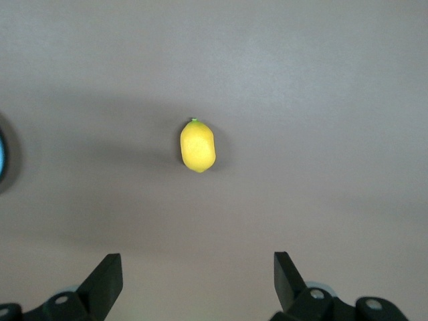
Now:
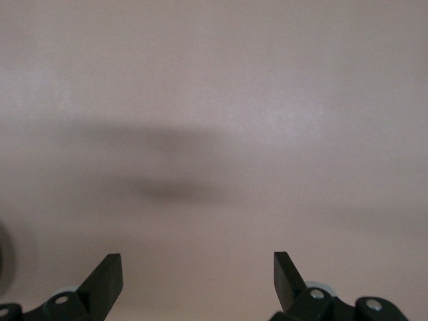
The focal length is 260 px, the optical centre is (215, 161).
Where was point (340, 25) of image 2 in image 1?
out of view
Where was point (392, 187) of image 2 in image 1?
[348, 109]
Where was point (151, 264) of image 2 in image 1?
[142, 164]
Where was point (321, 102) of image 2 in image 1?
[296, 28]
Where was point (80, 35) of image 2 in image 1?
out of view
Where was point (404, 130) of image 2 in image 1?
[364, 59]
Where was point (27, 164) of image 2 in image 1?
[33, 67]
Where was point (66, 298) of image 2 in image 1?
on the gripper
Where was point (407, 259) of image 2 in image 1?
[353, 171]
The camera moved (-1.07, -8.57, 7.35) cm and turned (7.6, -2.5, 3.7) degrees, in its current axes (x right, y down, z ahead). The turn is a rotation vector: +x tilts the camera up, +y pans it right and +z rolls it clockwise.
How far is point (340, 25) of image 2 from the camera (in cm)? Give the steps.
In image 1: out of view, so can't triangulate
Depth by eye ≈ 35.4 cm
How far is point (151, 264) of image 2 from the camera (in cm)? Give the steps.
In image 1: (142, 164)
Lens distortion: small
Corrected for the turn = (142, 164) rotated by (-7.6, 2.5, -3.7) degrees = (155, 203)
Shift in y = 203 - 264 = -61 px
Pixels from centre = 203 - 161 = 42 px
Depth = (focal length * move down - pixels from centre * move ahead) / shift = (260 * (-8.57) - 42 * 7.35) / (-61) = (-2228.2 - 308.7) / (-61) = -2536.9 / (-61) = 41.6 cm
